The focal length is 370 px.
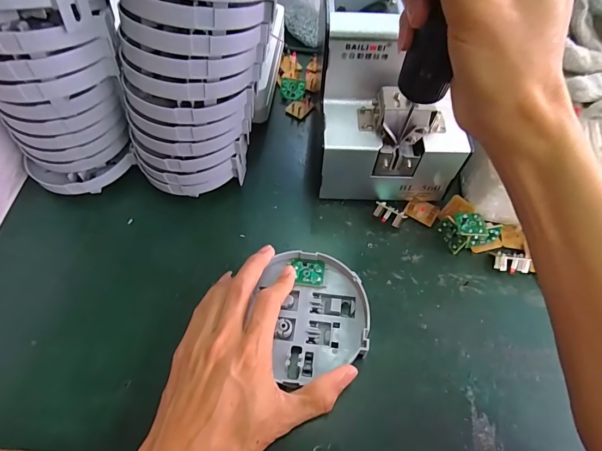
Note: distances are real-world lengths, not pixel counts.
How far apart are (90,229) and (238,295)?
7.03 inches

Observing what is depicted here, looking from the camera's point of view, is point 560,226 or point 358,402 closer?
point 560,226

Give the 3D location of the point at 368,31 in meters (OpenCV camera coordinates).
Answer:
(0.050, -0.145, 0.277)

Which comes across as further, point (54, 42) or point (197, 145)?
point (197, 145)

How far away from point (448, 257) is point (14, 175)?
421 mm

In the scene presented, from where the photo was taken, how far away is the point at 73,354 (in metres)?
0.295

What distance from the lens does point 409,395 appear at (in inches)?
11.20

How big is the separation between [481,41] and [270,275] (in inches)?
8.72

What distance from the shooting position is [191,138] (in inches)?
11.83

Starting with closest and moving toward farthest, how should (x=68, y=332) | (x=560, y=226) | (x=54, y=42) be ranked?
(x=560, y=226), (x=54, y=42), (x=68, y=332)

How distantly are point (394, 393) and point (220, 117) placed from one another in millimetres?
261

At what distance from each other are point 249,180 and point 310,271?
128 mm

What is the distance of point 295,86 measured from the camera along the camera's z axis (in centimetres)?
43.9

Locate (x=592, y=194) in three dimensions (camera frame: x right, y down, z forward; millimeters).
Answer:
(137, -15, 174)

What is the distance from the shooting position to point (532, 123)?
6.95 inches

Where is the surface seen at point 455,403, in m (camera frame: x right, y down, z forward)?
(0.117, 0.135, 0.280)

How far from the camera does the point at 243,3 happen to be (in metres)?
0.254

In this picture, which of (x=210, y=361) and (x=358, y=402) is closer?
(x=210, y=361)

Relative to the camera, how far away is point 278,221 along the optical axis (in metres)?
0.359

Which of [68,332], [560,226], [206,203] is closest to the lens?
[560,226]

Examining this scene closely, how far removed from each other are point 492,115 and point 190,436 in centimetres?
25.1

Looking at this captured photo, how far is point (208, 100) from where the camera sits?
0.284 m

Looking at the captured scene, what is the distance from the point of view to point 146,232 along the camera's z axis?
0.348 metres
